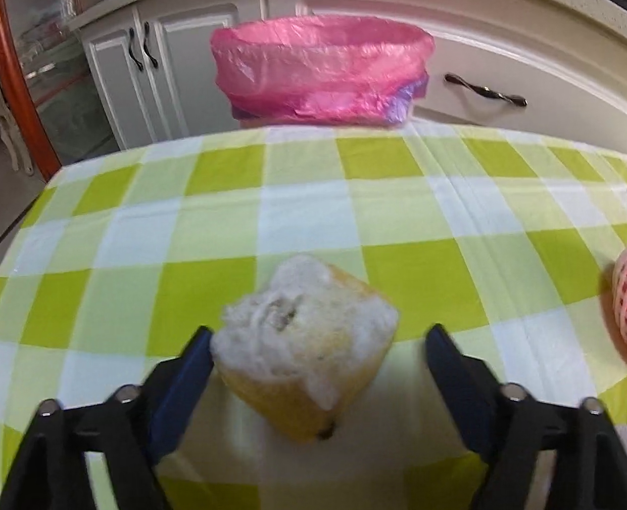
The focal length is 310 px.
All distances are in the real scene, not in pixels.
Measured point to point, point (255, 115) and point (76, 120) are 1.256 m apart.
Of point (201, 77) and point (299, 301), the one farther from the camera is point (201, 77).
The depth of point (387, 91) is 0.237 m.
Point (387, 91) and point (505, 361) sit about 0.225 m from each other.
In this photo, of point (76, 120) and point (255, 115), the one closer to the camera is point (255, 115).
